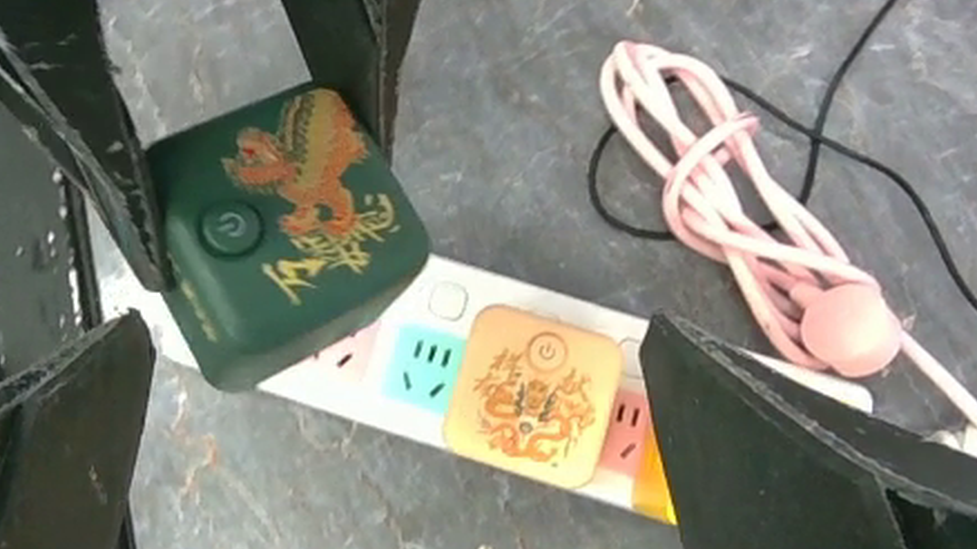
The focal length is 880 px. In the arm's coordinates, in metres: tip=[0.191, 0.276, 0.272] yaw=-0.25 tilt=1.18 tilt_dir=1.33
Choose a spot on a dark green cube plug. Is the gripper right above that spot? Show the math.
Dark green cube plug: at (295, 237)
Where the gripper would land: (404, 439)
Offset right in the picture ≈ -0.025 m
Offset up in the picture ≈ 0.033 m
Picture right, in the arm's axes = (cos(yaw), sin(yaw)) = (cos(-0.25), sin(-0.25)) = (0.969, -0.247)
Picture up, in the arm's axes = (-sin(yaw), cos(yaw)) = (0.247, 0.969)
Move = offset right × picture right + offset up × picture up = -0.025 × (0.969, -0.247) + 0.033 × (0.247, 0.969) = (-0.016, 0.038) m
Target = tip + move = (0.191, 0.276) + (-0.016, 0.038) = (0.175, 0.314) m
Length of the move = √((-0.016)² + 0.038²) = 0.041 m
Lined up (within 0.02 m)? 0.041 ≥ 0.02, so no
